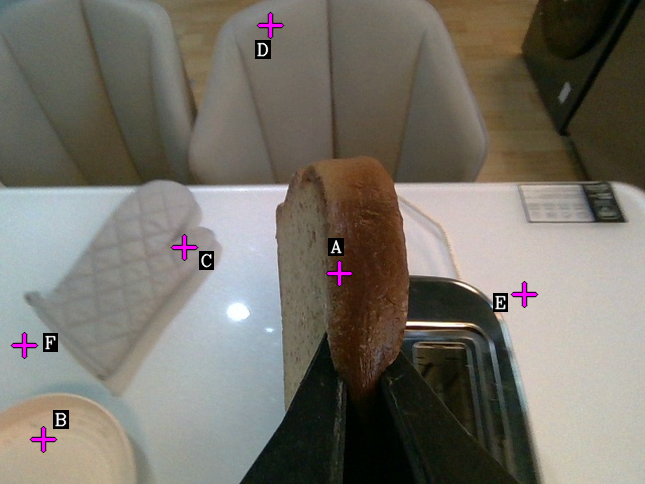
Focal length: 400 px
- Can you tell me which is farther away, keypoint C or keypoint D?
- keypoint D
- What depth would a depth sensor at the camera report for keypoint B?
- 42.6cm
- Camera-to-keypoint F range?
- 50.0cm
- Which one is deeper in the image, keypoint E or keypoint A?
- keypoint E
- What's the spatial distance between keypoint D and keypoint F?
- 56.7cm
